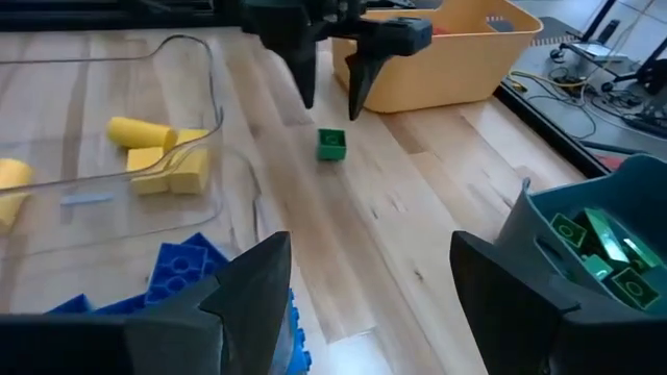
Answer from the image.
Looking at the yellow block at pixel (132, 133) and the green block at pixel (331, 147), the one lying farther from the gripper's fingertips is the yellow block.
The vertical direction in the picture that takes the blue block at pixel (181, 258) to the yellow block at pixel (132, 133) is up.
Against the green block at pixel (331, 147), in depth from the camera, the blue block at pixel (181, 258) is closer.
